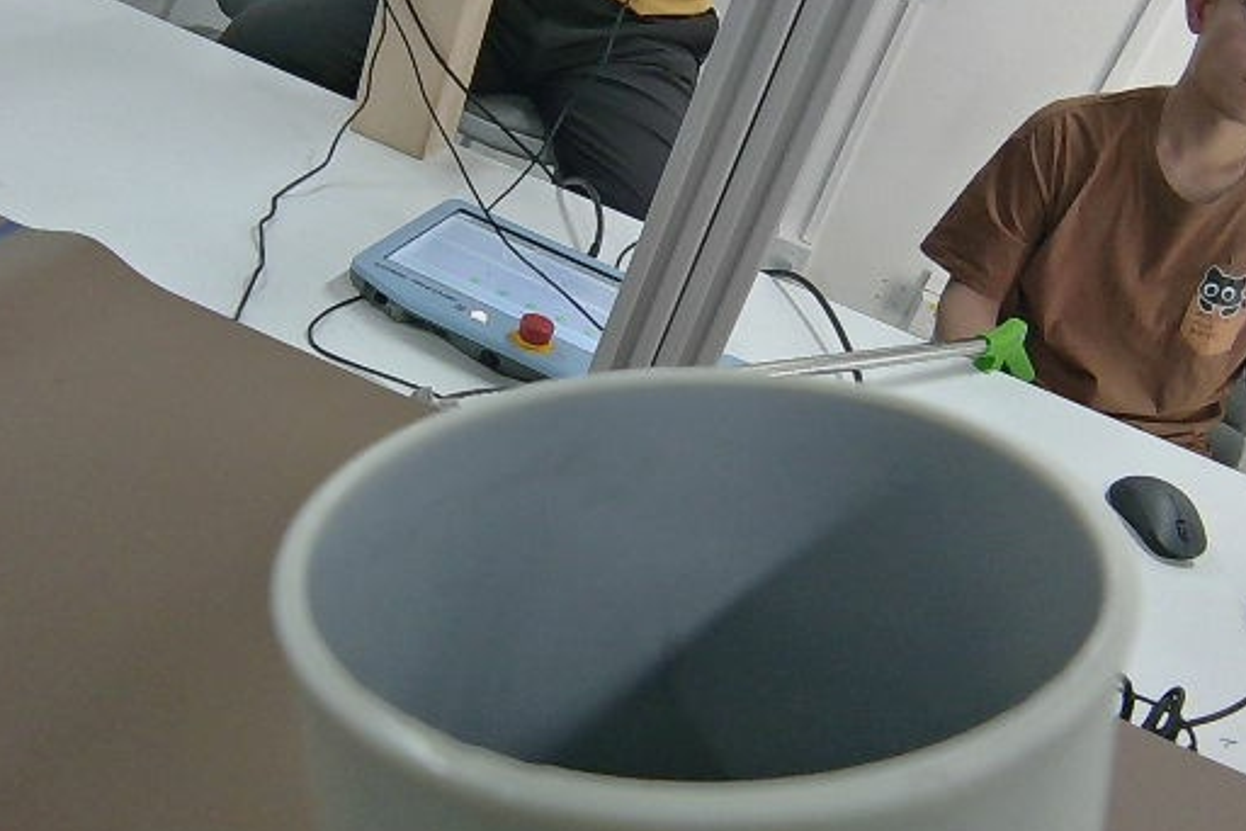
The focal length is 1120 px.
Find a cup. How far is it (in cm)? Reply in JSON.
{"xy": [664, 645], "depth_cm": 15.6}
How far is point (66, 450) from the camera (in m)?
0.540
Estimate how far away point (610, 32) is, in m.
1.555
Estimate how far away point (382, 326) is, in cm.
93.2
